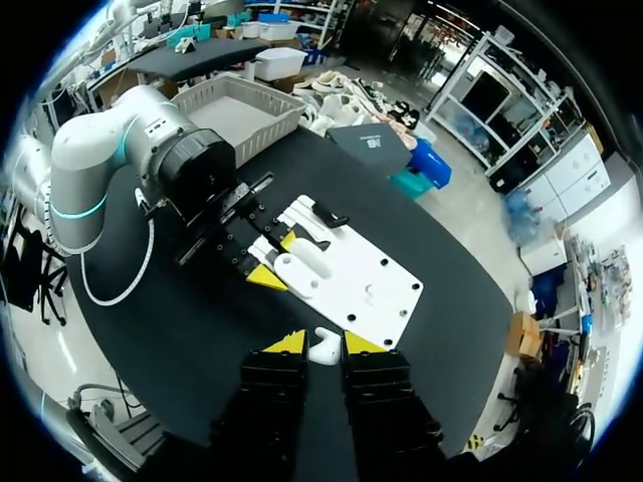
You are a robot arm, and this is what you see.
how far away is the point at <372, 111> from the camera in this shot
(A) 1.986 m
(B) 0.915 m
(B)
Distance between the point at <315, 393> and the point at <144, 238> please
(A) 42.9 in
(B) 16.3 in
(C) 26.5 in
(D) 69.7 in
(B)
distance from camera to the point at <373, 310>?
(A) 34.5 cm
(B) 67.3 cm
(A)
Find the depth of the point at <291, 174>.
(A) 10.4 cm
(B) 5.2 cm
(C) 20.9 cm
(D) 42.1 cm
(D)
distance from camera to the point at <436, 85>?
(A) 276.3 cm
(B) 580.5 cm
(A)
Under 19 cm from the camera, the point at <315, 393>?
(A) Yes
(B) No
(B)
